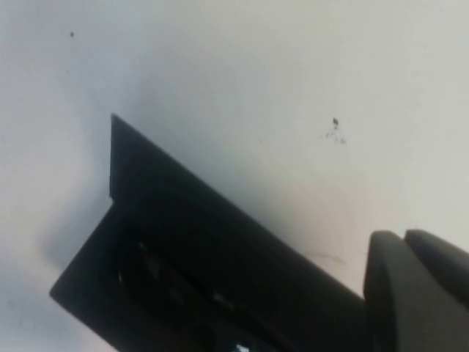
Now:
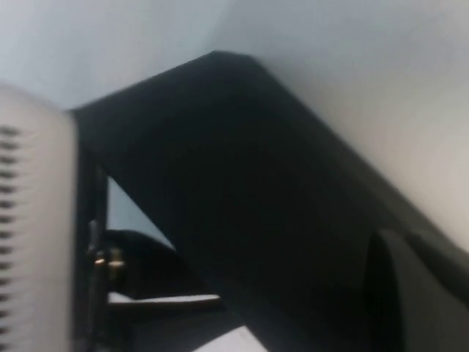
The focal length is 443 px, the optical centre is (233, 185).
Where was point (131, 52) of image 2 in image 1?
[38, 193]
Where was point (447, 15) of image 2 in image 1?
[247, 164]
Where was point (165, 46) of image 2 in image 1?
[67, 187]
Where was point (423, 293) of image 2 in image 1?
on the gripper
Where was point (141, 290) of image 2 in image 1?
out of view
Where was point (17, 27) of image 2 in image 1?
out of view
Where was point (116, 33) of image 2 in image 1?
[26, 180]
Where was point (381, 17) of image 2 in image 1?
[211, 166]
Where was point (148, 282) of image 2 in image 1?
out of view
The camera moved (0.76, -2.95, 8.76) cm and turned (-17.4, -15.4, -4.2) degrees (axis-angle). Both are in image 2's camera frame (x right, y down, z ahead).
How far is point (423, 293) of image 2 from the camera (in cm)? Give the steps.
Match in image 1: it moves with the camera, so can't triangulate
Depth by eye ~ 8.4 cm
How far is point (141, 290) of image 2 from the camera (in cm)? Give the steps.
Match in image 1: out of view, so can't triangulate
Depth by eye ~ 16.7 cm
